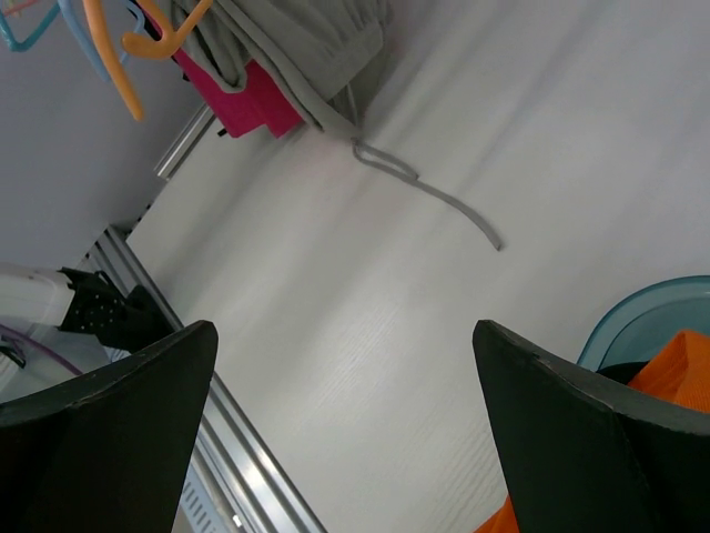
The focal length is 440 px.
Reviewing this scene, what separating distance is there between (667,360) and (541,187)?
0.238 m

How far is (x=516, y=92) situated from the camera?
1.659 ft

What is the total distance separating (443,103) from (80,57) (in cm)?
57.2

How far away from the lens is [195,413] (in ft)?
0.427

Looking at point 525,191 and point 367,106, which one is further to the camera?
point 367,106

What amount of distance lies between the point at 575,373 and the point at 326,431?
41.2 centimetres

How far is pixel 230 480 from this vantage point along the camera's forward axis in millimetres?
505

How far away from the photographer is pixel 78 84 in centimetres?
69.3

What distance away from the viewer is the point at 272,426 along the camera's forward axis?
1.659ft

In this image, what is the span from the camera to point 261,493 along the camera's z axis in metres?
0.479

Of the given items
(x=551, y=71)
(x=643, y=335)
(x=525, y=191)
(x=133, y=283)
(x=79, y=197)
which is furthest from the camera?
(x=79, y=197)

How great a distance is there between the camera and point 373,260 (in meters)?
0.519

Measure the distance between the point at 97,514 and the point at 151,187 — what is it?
2.905ft

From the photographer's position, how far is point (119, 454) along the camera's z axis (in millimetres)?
87

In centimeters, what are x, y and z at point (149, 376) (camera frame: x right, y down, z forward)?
(-4.8, 2.5, 10.0)

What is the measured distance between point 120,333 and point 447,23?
24.47 inches

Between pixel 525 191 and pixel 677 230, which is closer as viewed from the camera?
pixel 677 230

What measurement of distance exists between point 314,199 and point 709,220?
43.3 cm

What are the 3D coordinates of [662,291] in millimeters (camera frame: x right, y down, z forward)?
(210, 15, 294)

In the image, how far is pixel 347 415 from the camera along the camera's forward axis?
1.526 ft

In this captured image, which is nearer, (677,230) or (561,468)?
(561,468)

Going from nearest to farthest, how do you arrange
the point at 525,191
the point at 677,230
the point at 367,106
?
the point at 677,230 < the point at 525,191 < the point at 367,106

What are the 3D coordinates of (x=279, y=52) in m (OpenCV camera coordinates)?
(-0.087, -0.248, 0.492)
